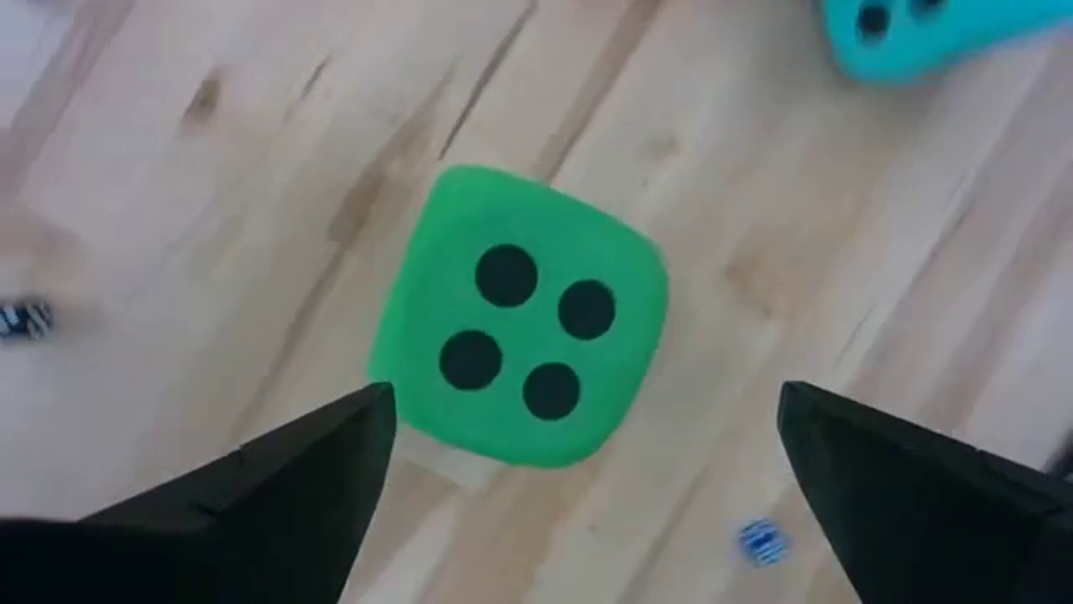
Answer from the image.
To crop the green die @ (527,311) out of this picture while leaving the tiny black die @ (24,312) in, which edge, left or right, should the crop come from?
right

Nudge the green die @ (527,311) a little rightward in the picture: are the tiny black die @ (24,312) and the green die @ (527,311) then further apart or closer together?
further apart

